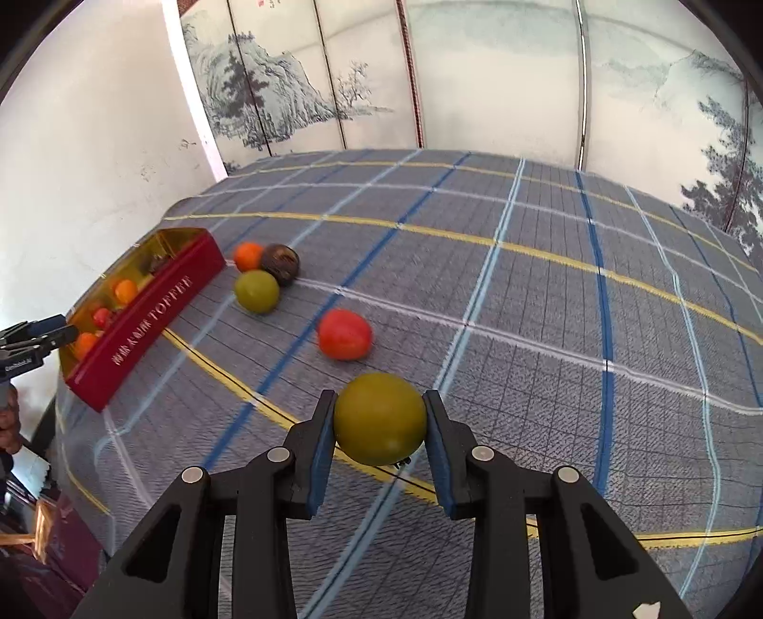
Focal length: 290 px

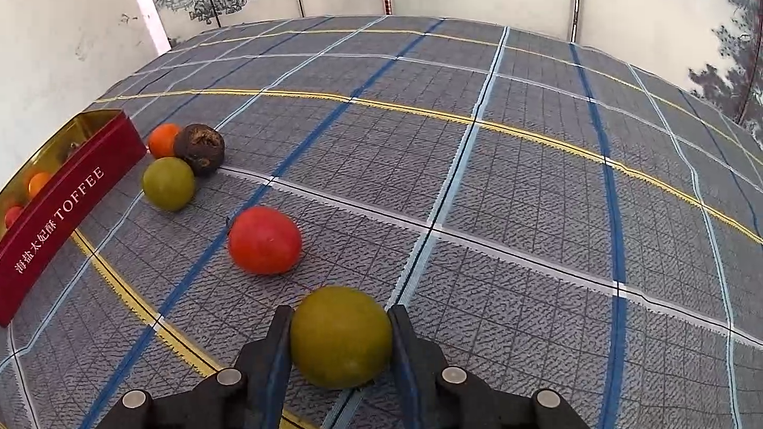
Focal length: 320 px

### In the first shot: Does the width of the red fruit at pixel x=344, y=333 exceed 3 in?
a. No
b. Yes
a.

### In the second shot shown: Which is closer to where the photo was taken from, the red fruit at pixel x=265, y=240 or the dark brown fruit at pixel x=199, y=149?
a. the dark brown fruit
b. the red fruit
b.

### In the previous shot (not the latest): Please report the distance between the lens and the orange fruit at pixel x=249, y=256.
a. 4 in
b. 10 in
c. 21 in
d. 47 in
b.

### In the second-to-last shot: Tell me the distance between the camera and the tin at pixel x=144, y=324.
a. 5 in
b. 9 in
b.

